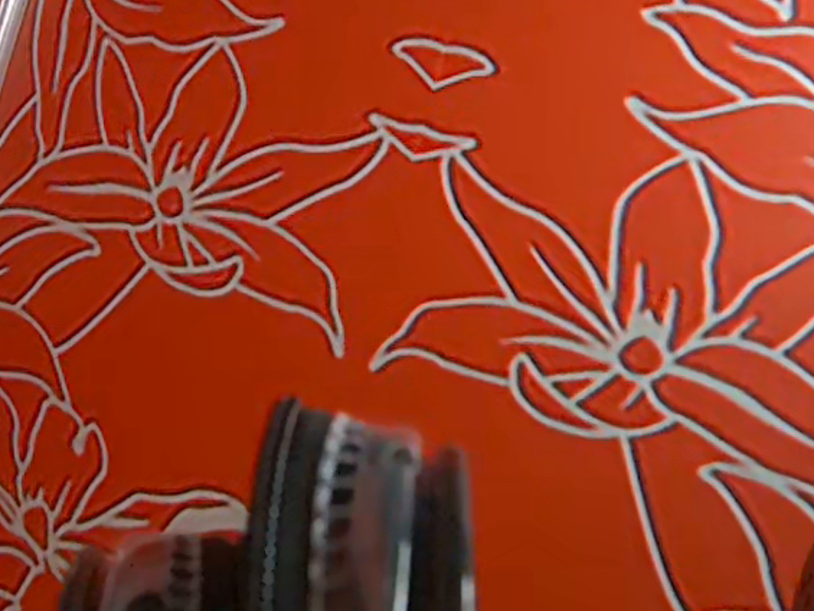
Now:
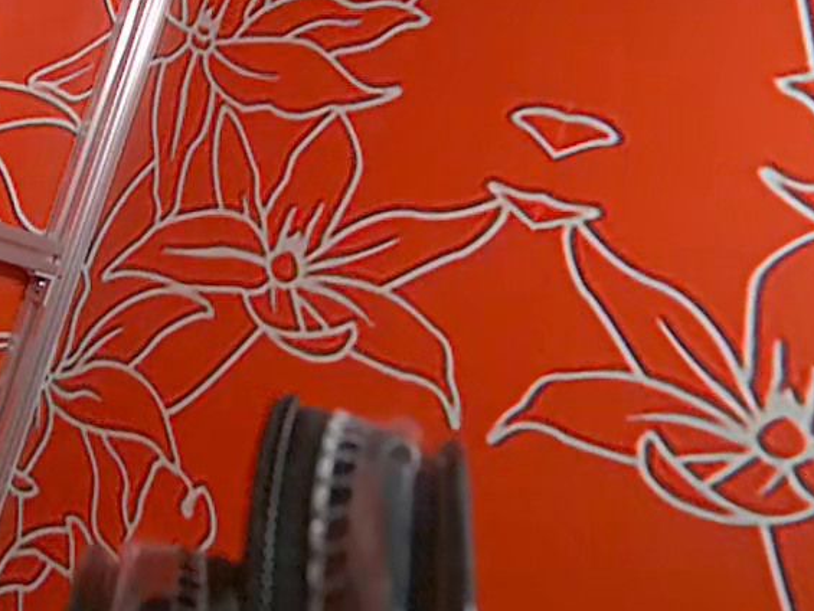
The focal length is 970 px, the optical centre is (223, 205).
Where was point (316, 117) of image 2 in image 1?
[199, 49]
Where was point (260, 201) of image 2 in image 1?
[144, 135]
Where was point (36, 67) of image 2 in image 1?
out of view
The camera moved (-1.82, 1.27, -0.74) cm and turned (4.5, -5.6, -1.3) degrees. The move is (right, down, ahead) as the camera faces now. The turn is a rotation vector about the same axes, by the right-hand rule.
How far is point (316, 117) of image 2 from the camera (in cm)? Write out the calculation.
In image 1: (199, 49)
Lens distortion: small, but non-square pixels can throw off triangulation
Estimated depth ≈ 90.0 cm
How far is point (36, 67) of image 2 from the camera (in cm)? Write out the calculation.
In image 1: out of view, so can't triangulate
Estimated depth ≈ 91.3 cm
